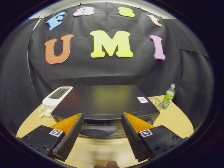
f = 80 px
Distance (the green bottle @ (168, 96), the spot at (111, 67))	44.3 cm
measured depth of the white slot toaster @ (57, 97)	27.3 cm
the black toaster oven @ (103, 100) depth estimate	21.9 cm
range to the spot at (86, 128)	12.0 cm
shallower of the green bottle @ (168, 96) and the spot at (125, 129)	the spot at (125, 129)
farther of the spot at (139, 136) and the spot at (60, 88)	the spot at (60, 88)
